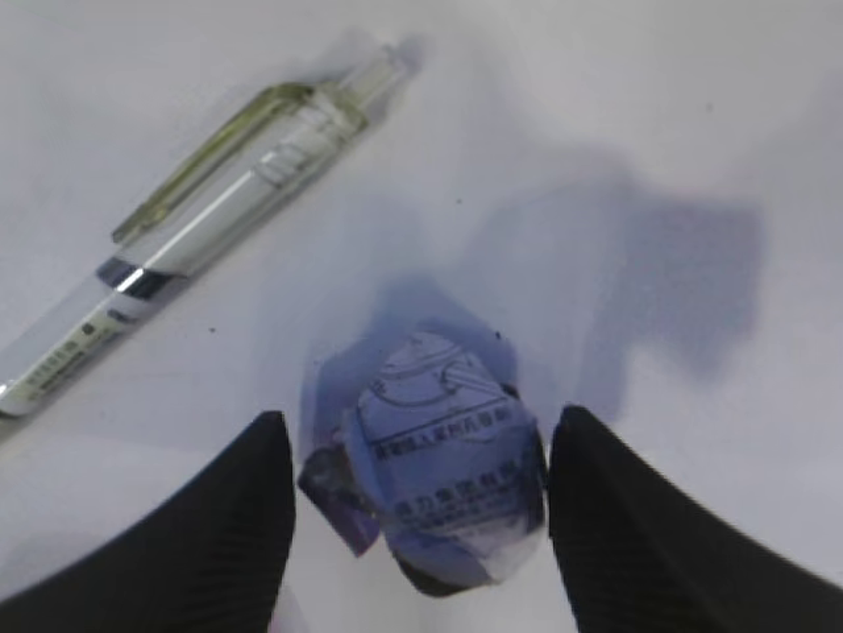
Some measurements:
Suppose the image is a map with north at the top. Is the crumpled paper ball @ x=443, y=480 north of the green pen @ x=199, y=231? No.
Suppose the picture is rotated 270 degrees counterclockwise. Is the green pen @ x=199, y=231 then in the bottom or top half? Top.
Which way, left or right in the camera view, would the green pen @ x=199, y=231 need to slide to close the horizontal gap with the crumpled paper ball @ x=443, y=480? Right.
